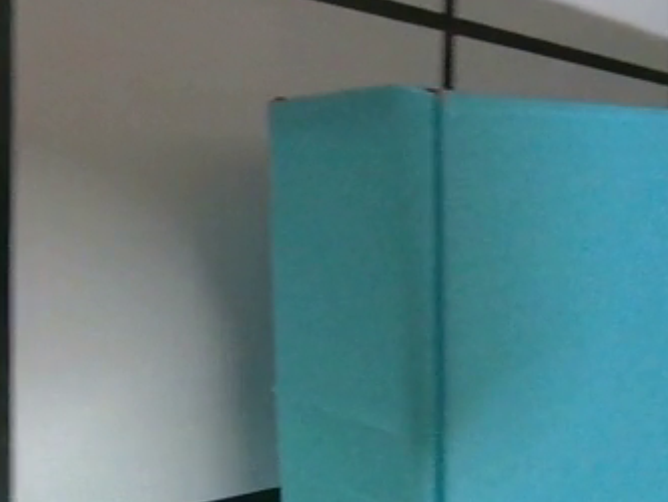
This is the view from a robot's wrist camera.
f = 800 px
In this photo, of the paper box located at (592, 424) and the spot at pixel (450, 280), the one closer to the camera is the spot at pixel (450, 280).
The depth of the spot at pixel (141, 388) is 14 cm.
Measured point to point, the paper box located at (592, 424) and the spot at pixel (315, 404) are 6 cm apart.
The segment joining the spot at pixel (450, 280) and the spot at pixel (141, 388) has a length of 6 cm.
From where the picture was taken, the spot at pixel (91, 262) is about 13 cm away.
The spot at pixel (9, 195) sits 12 cm from the camera.
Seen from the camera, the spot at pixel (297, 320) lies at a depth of 13 cm.
